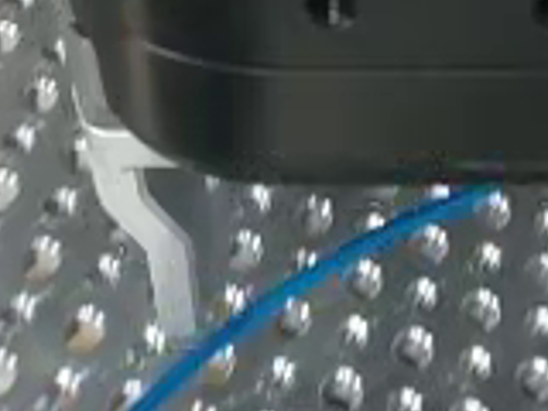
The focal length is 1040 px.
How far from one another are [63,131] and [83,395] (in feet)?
0.22

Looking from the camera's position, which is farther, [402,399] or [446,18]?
[402,399]

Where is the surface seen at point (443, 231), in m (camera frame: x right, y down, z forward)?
(0.041, 0.006, 0.249)

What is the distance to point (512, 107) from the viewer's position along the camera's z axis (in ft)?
0.30

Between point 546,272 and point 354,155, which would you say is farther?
point 546,272

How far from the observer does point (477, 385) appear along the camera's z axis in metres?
0.23

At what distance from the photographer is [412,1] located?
8.2 centimetres

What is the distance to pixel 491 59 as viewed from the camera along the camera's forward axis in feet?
0.28

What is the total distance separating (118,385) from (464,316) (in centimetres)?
7.9

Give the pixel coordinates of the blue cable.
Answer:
(255,313)

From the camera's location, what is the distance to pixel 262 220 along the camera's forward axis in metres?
0.24

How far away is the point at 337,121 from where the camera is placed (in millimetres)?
93

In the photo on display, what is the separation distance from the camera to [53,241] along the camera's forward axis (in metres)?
0.23

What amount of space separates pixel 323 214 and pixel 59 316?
0.07m

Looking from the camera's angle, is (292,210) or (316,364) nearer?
(316,364)

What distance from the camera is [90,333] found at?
8.72 inches

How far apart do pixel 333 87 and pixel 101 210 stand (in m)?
0.16

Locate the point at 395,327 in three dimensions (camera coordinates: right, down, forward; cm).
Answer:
(2.7, 2.7, 23.2)
